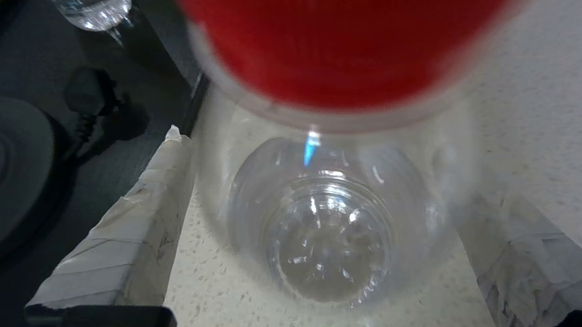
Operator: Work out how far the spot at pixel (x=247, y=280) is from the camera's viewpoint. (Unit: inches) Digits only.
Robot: 7.5
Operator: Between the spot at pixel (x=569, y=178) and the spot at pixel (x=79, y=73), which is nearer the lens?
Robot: spot at pixel (x=569, y=178)
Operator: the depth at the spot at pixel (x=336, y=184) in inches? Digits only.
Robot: 7.8
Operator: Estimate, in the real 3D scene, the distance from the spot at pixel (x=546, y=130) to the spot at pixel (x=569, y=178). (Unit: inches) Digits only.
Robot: 1.3
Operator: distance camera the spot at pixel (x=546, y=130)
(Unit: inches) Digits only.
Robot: 8.0
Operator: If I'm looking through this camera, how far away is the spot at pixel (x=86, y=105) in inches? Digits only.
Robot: 9.2
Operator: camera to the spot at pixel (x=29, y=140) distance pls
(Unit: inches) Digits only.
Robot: 9.3
